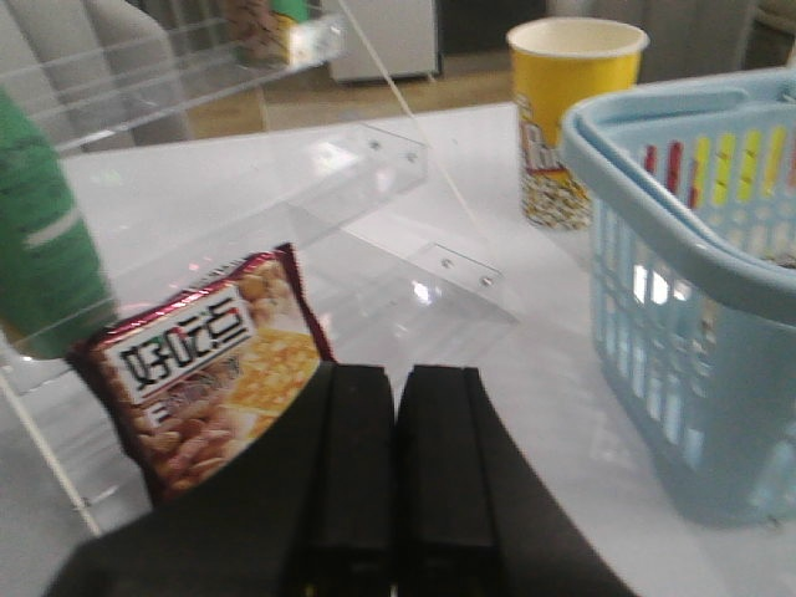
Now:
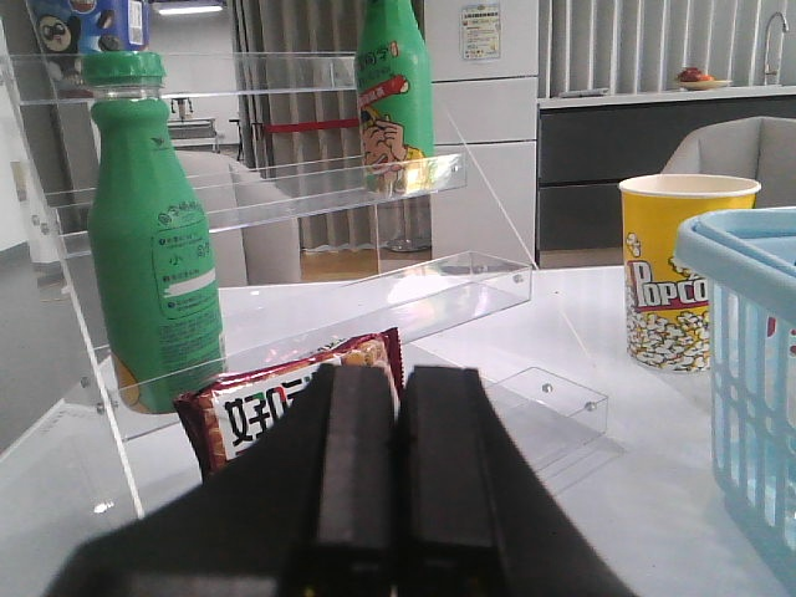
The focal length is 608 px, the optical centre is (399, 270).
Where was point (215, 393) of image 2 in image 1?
[107, 344]
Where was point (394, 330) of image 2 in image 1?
[290, 246]
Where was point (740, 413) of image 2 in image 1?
[615, 300]
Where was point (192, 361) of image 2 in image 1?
[74, 306]
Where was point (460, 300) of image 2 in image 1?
[357, 193]
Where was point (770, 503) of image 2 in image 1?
[636, 376]
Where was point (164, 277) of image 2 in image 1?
[20, 228]
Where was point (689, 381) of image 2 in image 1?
[576, 238]
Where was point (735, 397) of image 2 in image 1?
[611, 286]
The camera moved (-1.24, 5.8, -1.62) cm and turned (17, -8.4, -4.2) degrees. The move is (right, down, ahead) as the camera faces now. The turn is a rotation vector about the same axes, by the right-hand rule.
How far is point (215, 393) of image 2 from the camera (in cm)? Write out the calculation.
Same point in image 1: (107, 344)
Lens distortion: small
Corrected for the turn = (107, 344) rotated by (-17, 8.4, 4.2) degrees = (182, 510)
Disparity in y = 510 - 393 = 117 px
Pixels from centre = 510 - 270 = 240 px
Depth = (focal length · move down - pixels from centre · move ahead) / disparity = (608 · 5.8 - 240 · (-1.62)) / 117 = (3526.4 - (-388.8)) / 117 = 3915.2 / 117 = 33.5 cm
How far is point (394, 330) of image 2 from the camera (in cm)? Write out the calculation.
Same point in image 1: (290, 246)
Lens distortion: small
Corrected for the turn = (290, 246) rotated by (-17, 8.4, 4.2) degrees = (374, 424)
Disparity in y = 424 - 330 = 94 px
Pixels from centre = 424 - 270 = 154 px
Depth = (focal length · move down - pixels from centre · move ahead) / disparity = (608 · 5.8 - 154 · (-1.62)) / 94 = (3526.4 - (-249.48)) / 94 = 3775.88 / 94 = 40.2 cm
